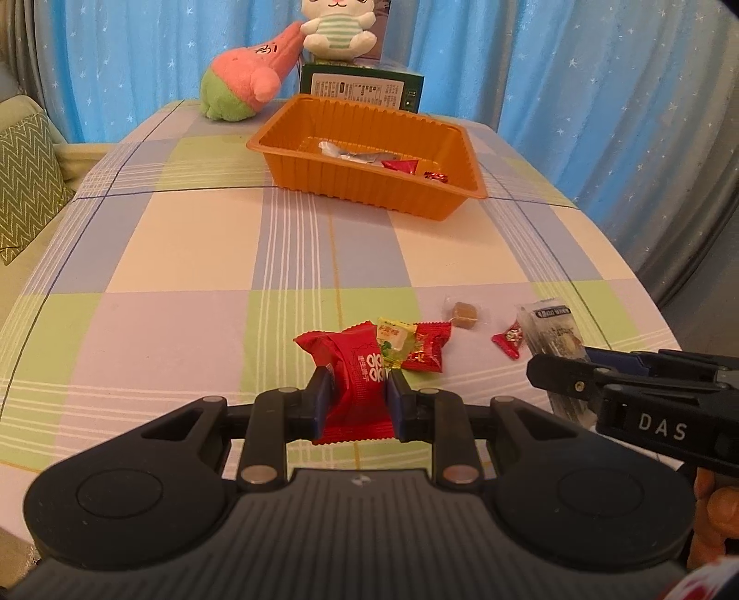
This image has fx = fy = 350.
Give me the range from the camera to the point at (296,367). 24.7 cm.
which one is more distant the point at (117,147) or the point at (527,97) The point at (527,97).
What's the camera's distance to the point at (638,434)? 9.0 cm.
